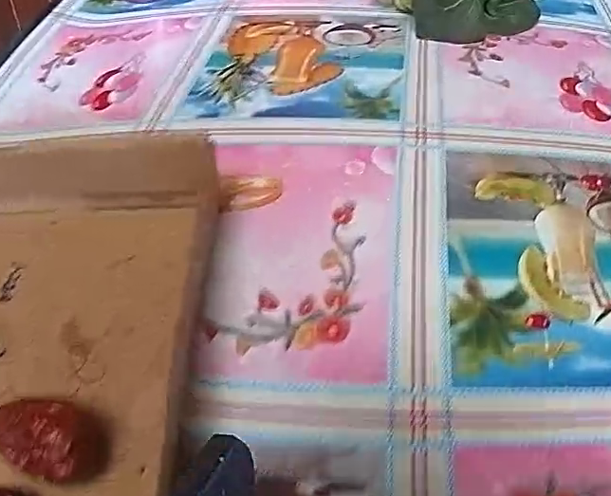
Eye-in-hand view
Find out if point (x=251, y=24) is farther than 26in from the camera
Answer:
no
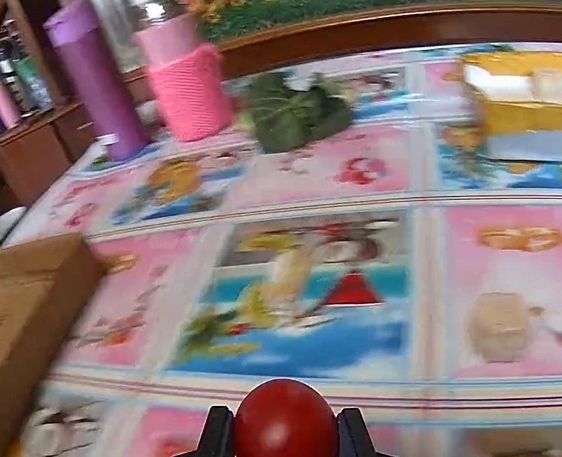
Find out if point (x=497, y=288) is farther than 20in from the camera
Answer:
no
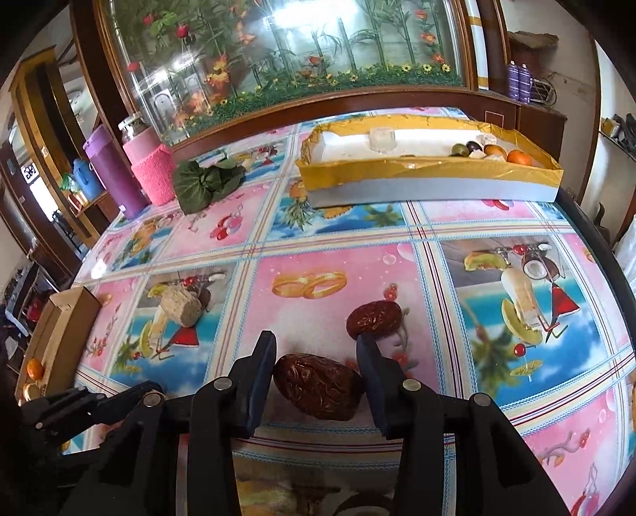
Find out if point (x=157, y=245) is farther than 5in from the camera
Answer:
yes
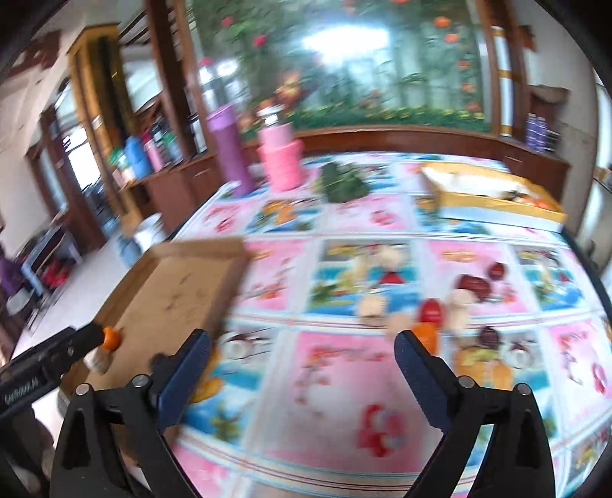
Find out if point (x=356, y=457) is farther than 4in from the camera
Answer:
yes
